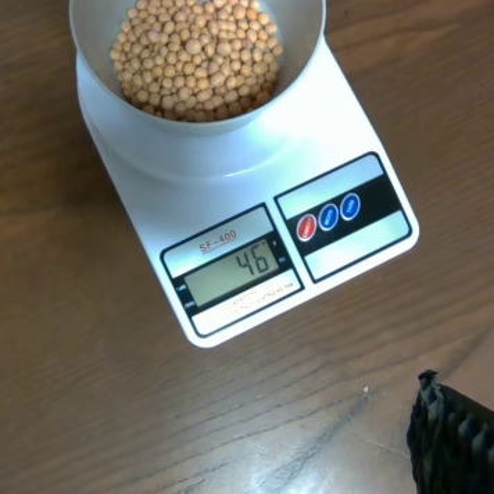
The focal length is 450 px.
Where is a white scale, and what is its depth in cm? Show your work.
Position in the image: (269, 208)
Edge pixels: (127, 210), (357, 102)
Size in pixels = sqrt((357 - 127)^2 + (210 - 102)^2) = 254 px
Real size ≈ 15.0 cm
Distance = focal length * real size / size in pixels = 450 * 15.0 / 254 = 26.6 cm
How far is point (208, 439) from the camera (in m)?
0.26
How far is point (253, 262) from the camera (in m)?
0.26
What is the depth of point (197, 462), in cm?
26.0
